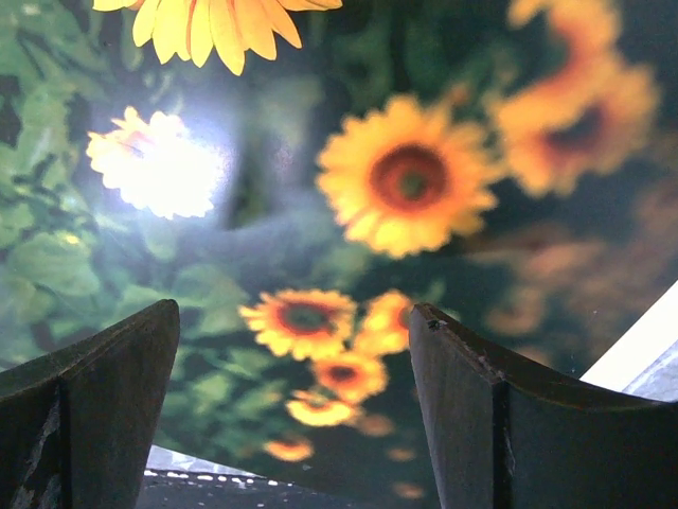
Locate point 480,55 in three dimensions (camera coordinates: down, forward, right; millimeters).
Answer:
(-56, 132, 40)

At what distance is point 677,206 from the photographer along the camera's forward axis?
154 mm

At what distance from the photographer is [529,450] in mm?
69

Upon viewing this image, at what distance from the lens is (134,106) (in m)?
0.15

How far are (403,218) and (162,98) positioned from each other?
0.09 m

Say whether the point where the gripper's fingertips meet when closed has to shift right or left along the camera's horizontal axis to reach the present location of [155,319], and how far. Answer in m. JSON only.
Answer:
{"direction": "left", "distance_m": 0.036}

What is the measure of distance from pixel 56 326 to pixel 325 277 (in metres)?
0.14

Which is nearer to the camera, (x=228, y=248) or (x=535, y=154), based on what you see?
(x=535, y=154)

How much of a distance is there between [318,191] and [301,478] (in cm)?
18.8

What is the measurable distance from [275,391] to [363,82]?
0.496 ft

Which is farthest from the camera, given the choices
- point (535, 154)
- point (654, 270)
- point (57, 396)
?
point (654, 270)

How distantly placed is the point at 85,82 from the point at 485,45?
124 mm

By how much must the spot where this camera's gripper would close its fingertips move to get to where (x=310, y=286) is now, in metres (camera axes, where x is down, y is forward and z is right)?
(-0.005, 0.035, 0.003)

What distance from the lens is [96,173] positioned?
0.16 meters

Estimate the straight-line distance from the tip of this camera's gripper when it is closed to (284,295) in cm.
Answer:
4.0

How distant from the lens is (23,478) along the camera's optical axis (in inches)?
2.60

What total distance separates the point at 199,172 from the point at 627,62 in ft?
0.44

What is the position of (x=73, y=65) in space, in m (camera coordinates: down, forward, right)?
(-0.060, 0.140, -0.084)

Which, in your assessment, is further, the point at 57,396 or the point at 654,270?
the point at 654,270

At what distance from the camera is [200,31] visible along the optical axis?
0.13 metres

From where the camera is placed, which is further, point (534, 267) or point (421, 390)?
point (534, 267)

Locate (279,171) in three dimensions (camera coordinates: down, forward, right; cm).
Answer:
(-2.8, 15.6, -2.1)

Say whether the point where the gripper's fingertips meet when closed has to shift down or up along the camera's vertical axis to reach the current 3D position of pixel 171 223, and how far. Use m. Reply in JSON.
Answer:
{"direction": "up", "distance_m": 0.030}

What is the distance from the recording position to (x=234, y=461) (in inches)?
10.40

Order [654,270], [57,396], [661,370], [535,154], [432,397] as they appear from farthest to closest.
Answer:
1. [661,370]
2. [654,270]
3. [535,154]
4. [432,397]
5. [57,396]

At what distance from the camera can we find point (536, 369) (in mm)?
90

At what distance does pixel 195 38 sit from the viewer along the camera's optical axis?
0.437 feet
